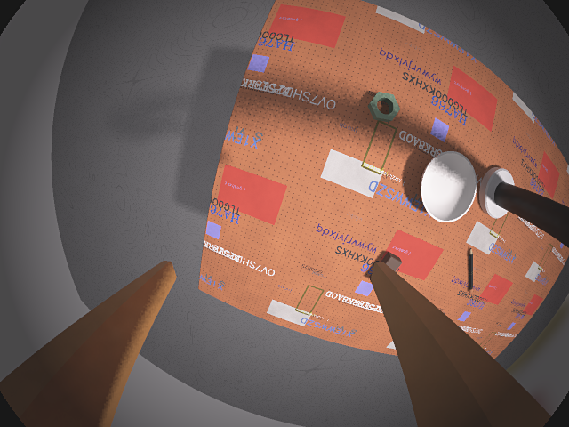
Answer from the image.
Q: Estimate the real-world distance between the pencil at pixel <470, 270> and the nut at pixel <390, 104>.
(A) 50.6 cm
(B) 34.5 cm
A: (B) 34.5 cm
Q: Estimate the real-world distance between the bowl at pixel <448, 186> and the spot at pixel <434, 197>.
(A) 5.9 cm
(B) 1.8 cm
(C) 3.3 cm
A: (C) 3.3 cm
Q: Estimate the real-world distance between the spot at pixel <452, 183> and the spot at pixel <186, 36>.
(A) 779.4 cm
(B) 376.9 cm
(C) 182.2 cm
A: (C) 182.2 cm
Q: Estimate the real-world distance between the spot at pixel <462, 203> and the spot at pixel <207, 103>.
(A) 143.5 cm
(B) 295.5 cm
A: (A) 143.5 cm
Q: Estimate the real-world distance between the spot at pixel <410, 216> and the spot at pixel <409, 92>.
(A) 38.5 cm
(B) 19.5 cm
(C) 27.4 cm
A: (B) 19.5 cm
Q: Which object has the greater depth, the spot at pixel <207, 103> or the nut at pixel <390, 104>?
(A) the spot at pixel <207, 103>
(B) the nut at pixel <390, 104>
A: (A) the spot at pixel <207, 103>
